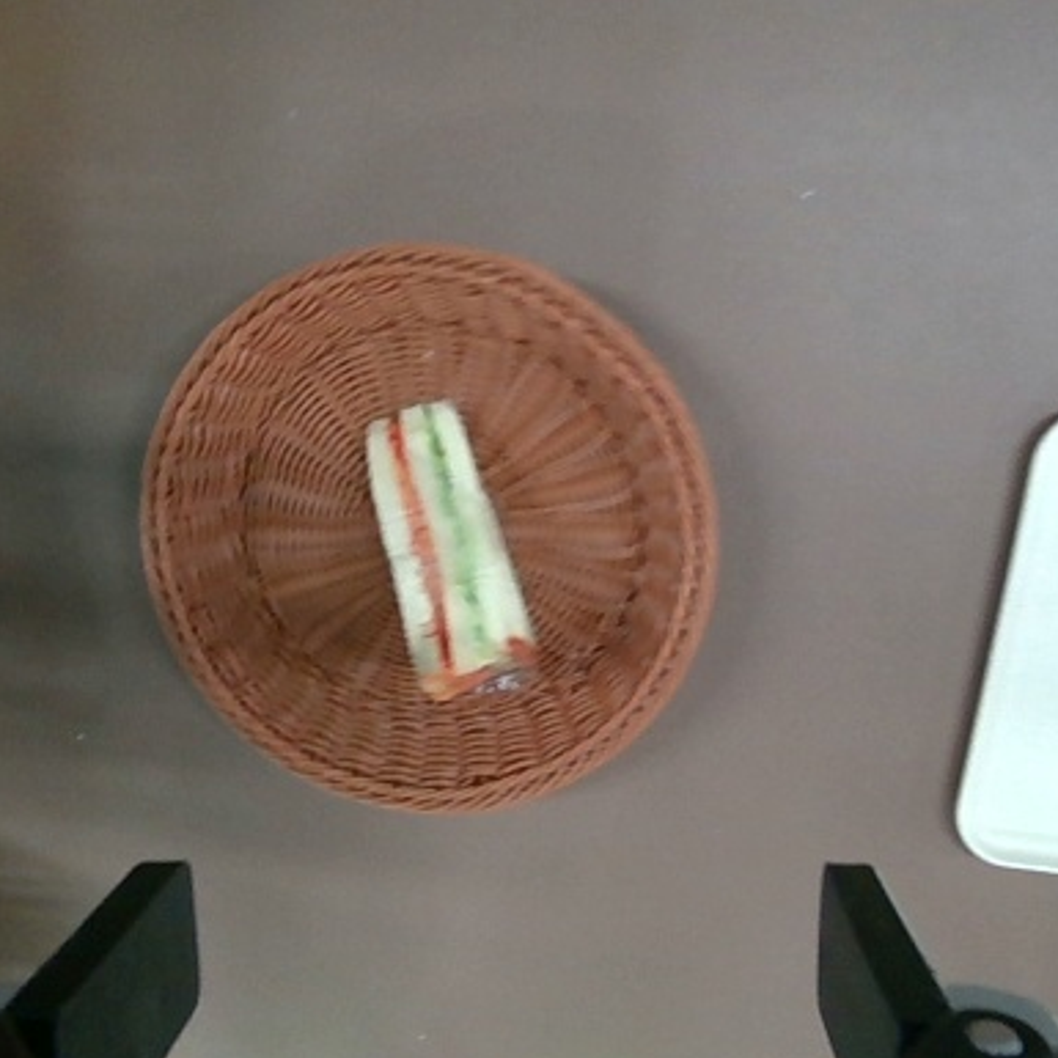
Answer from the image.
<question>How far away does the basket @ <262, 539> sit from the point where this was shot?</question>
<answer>23.1 inches</answer>
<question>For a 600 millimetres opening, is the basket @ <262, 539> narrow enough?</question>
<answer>yes</answer>
